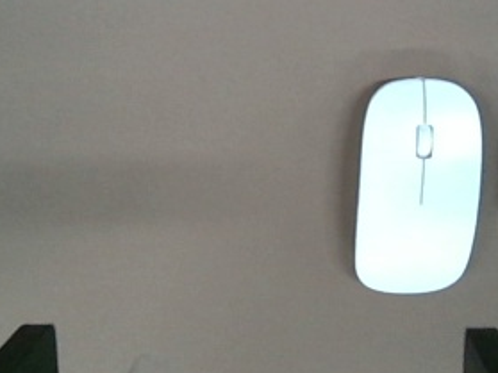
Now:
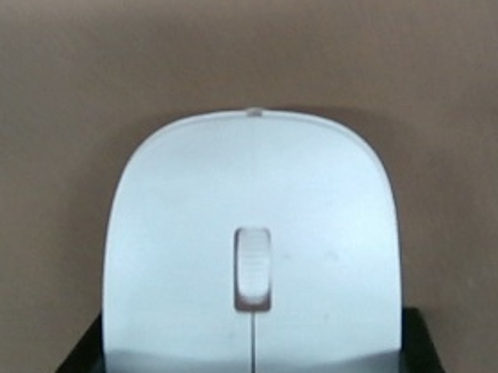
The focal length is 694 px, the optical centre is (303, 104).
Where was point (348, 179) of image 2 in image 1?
[432, 92]
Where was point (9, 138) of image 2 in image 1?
[274, 72]
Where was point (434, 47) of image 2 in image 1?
[468, 35]
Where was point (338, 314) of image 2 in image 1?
[426, 149]
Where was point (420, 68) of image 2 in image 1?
[462, 44]
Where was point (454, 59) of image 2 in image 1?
[477, 41]
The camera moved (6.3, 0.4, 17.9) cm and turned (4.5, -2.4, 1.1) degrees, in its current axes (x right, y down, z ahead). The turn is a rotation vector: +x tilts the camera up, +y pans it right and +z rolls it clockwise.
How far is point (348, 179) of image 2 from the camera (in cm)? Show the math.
Match in image 1: (432, 92)
Lens distortion: small
Without the rotation = (432, 92) rotated by (-4.5, 2.4, -1.1) degrees = (463, 144)
Shift in x = 463 - 348 = 115 px
Pixels from centre = 463 - 303 = 160 px
Depth = (focal length × move right - pixels from centre × move ahead) / shift = (694 × 6.3 - 160 × 17.9) / 115 = (4372.2 - 2864) / 115 = 1508.2 / 115 = 13.1 cm
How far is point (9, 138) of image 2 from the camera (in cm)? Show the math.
Match in image 1: (274, 72)
Lens distortion: small
Without the rotation = (274, 72) rotated by (-4.5, 2.4, -1.1) degrees = (303, 127)
Shift in x = 303 - 9 = 294 px
Pixels from centre = 303 - 303 = 0 px
Depth = (focal length × move right - pixels from centre × move ahead) / shift = (694 × 6.3 - 0 × 17.9) / 294 = (4372.2 - 0) / 294 = 4372.2 / 294 = 14.9 cm
